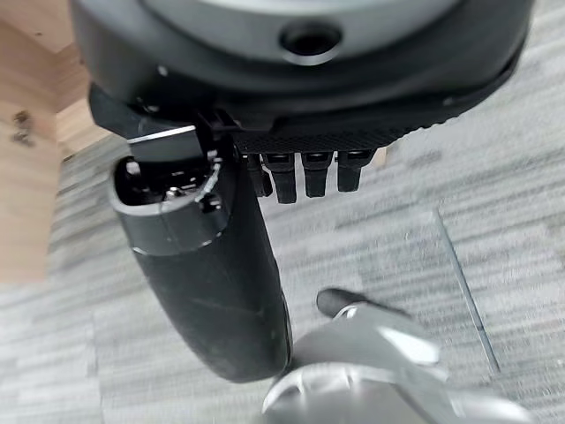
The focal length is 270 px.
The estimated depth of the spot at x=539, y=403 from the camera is 430 millimetres.
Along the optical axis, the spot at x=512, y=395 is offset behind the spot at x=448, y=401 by 294 millimetres.
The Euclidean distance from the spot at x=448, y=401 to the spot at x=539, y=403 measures 482 millimetres.
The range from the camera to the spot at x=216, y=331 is 84 millimetres.
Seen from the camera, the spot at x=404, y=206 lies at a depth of 540 millimetres.
